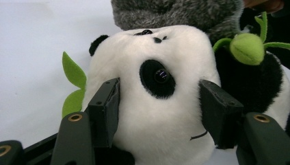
How far from the cloth at x=178, y=13 is the spot at x=28, y=56? (in millimetres) No need to be exact. Answer in a sentence.

The distance is about 179 mm.

how much further is the spot at x=27, y=87 than the spot at x=130, y=60 from the cam
(in millimetres) No need to be exact. Tell me briefly.

Estimated 62 mm.

Work out how far the cloth at x=178, y=13 is from the camera's viewpoint. (in millimetres) No need to be exact. Tell me briefly.

144 mm from the camera.

The spot at x=105, y=106 is how far from the camera? (in millimetres) No need to be exact. Tell me briefly.

Around 68 mm.

